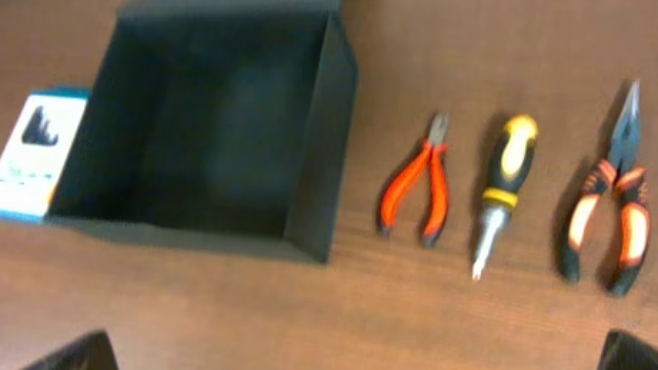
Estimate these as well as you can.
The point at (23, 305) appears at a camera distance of 17.0 in.
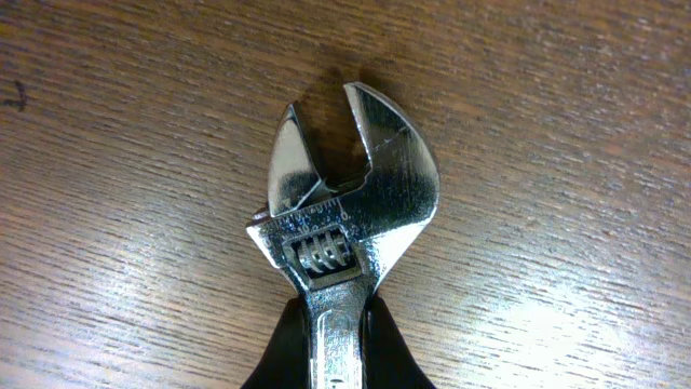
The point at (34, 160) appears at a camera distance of 3.5 in.
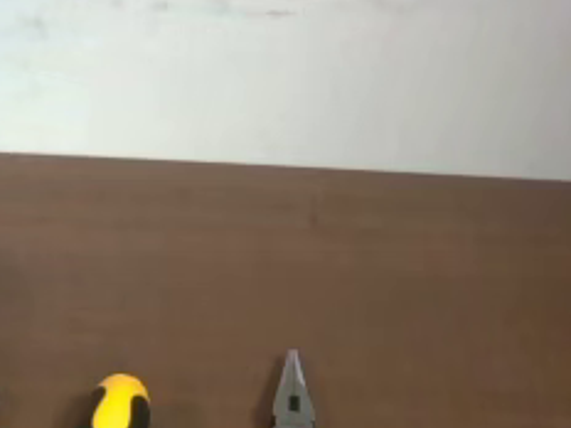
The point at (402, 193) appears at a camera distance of 24.3 in.
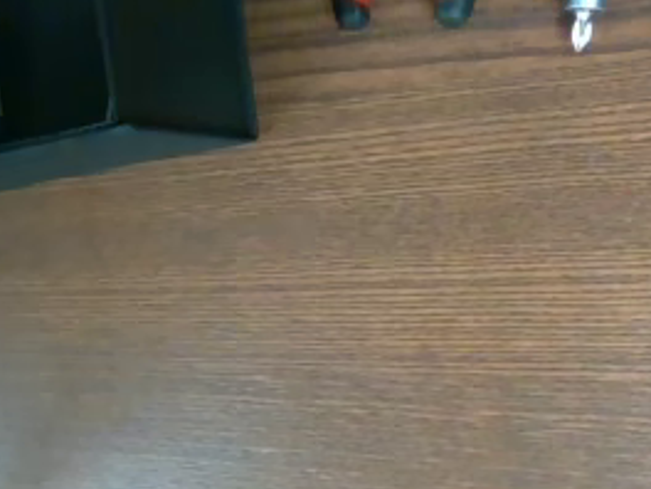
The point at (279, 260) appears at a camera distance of 11.9 in.
